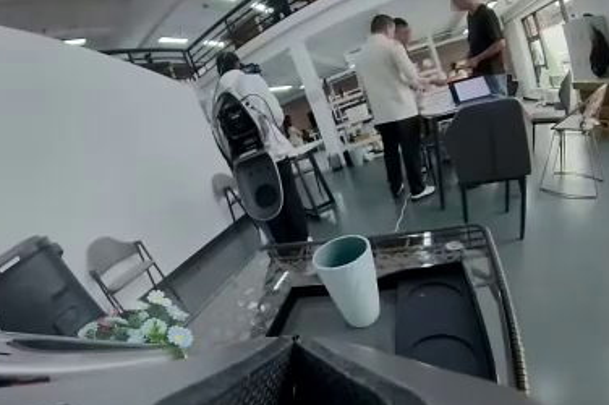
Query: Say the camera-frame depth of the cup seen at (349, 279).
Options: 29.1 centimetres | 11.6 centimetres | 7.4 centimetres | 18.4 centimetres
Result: 29.1 centimetres
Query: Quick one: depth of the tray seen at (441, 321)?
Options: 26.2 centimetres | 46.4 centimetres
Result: 26.2 centimetres
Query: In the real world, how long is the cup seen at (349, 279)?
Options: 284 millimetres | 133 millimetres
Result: 133 millimetres
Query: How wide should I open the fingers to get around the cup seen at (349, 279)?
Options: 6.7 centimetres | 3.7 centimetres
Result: 6.7 centimetres
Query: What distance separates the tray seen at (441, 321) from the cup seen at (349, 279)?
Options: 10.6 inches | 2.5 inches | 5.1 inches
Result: 5.1 inches
